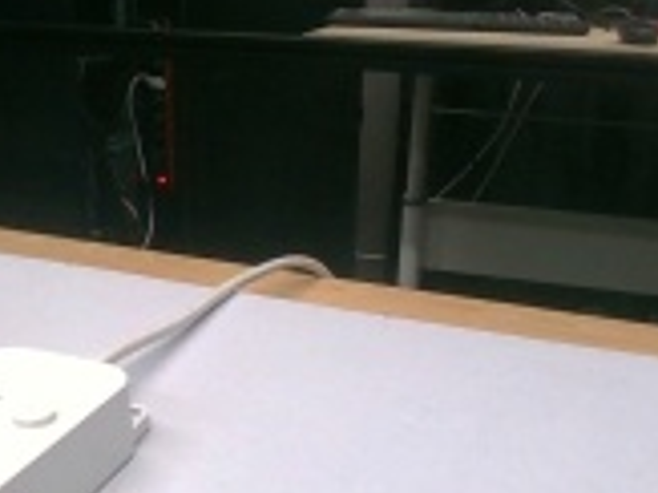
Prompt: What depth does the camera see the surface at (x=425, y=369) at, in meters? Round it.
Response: 0.42 m

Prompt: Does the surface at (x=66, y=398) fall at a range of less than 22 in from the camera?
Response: yes

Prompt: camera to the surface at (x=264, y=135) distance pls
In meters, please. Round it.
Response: 2.16 m

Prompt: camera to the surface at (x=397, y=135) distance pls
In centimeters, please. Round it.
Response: 199 cm

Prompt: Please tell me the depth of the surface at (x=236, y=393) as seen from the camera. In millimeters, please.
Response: 380 mm

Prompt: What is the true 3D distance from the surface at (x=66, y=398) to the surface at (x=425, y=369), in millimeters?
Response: 179 mm

